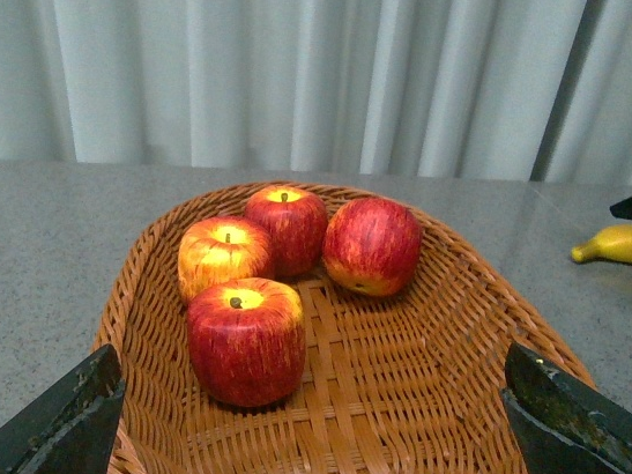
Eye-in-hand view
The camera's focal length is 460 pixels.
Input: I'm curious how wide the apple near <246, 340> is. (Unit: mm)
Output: About 63 millimeters.
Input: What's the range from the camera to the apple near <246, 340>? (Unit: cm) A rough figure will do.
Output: About 23 centimeters.
